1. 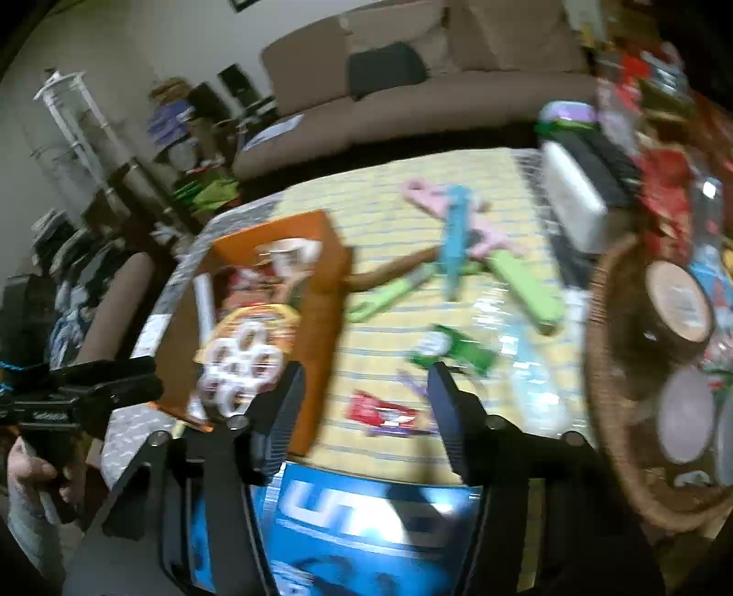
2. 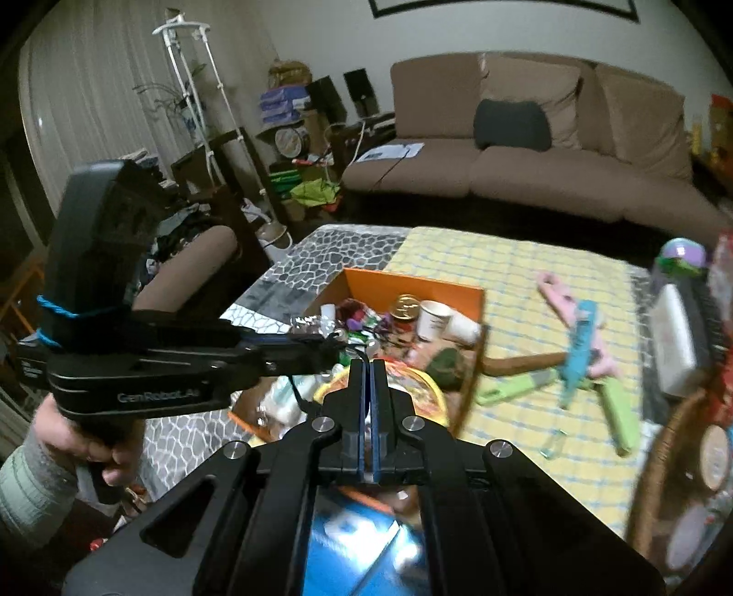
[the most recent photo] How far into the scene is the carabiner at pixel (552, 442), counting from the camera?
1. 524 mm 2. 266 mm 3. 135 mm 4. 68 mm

2. 266 mm

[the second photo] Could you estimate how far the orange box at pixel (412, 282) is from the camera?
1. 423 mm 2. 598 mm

1. 423 mm

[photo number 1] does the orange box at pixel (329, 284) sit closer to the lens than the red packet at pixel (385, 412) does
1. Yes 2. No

2. No

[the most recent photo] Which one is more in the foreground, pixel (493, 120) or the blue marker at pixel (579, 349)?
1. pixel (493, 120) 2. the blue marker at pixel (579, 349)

2. the blue marker at pixel (579, 349)

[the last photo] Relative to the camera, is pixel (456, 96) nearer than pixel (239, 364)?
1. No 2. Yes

1. No

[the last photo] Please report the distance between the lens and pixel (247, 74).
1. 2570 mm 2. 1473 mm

2. 1473 mm

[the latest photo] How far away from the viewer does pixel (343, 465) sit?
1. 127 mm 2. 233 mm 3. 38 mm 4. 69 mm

4. 69 mm

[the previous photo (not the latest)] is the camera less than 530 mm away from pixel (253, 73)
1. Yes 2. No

2. No

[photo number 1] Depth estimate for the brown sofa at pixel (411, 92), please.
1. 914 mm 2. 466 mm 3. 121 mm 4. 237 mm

1. 914 mm

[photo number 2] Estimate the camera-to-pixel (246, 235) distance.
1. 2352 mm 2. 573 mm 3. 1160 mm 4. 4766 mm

3. 1160 mm

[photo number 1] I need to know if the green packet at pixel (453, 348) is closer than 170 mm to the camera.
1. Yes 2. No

2. No

